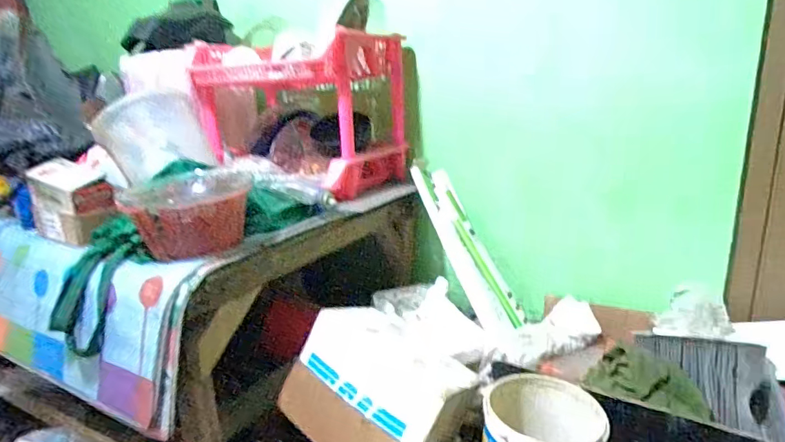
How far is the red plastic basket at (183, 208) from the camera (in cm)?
80.4
